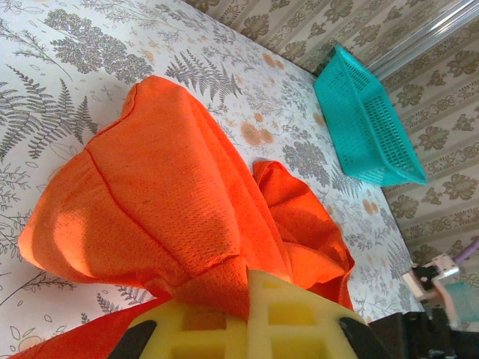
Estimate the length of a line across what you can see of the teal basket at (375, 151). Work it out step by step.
Real size ≈ 33.8 cm
Opposite edges: (331, 60), (390, 185)
Size in pixels = sqrt((390 - 331)^2 + (185 - 60)^2) = 138 px
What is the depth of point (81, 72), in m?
0.321
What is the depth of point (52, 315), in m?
0.215
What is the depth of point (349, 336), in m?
0.056
